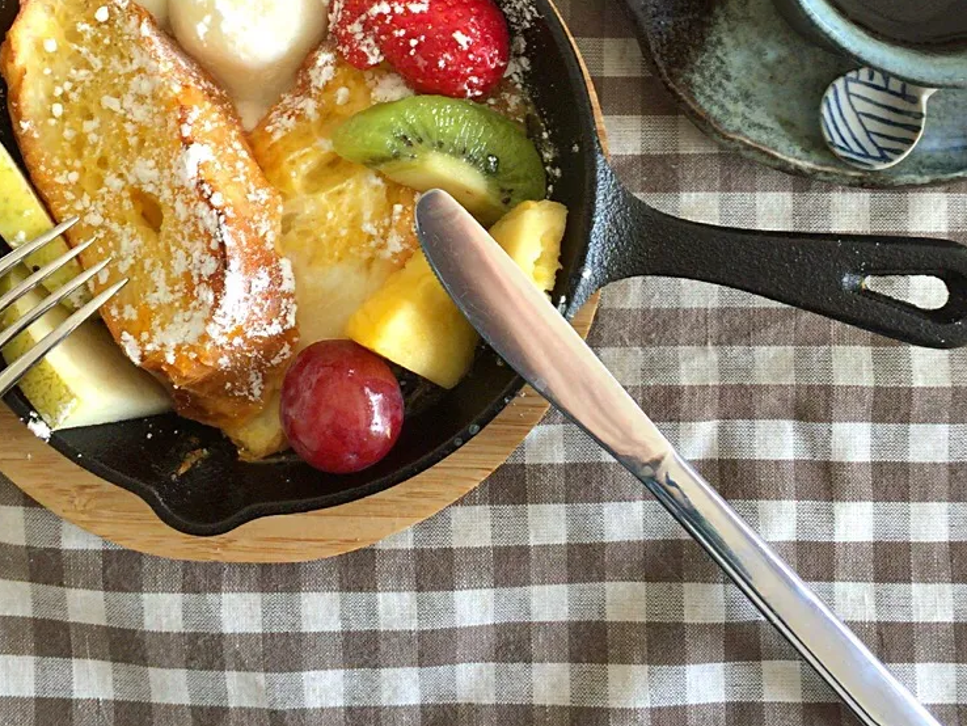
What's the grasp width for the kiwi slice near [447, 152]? 0.02 m
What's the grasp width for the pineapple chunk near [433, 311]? 0.03 m
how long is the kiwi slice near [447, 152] 0.05 m
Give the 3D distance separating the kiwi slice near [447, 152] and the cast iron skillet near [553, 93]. 0.03 m
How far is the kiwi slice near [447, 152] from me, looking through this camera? 0.47 m
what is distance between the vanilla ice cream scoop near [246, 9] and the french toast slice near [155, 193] 0.05 m
